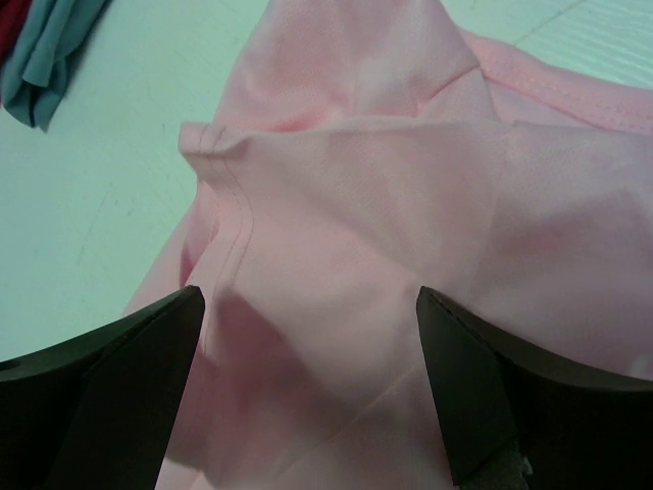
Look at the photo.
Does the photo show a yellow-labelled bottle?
No.
Which is farther from the spot the photo was taken from, point 304,360 or point 576,70?
point 304,360
Could you check which is nearer to the camera, point 561,174 or point 124,204?
point 561,174
Which of the two, point 123,456 or the crumpled pink cloth at 388,204, is further from the camera?
crumpled pink cloth at 388,204
